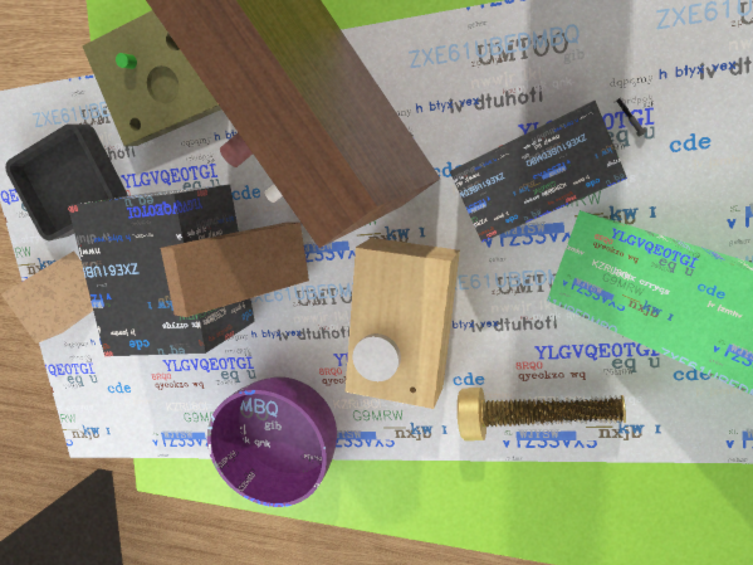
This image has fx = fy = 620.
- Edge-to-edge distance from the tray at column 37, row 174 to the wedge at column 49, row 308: 12 mm
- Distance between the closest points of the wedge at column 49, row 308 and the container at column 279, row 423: 138 mm
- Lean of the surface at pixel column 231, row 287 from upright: 29°
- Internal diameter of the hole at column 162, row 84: 26 mm
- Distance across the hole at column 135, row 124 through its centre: 9 mm
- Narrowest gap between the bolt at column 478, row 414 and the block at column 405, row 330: 14 mm
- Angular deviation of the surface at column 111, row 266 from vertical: 90°
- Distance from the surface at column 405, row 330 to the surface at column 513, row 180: 125 mm
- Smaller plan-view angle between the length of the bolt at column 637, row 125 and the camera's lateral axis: 51°
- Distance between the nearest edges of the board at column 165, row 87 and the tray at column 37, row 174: 28 mm
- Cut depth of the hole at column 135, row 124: 10 mm
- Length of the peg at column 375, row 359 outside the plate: 7 mm
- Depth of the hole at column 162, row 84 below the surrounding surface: 5 mm
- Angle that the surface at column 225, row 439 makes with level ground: 83°
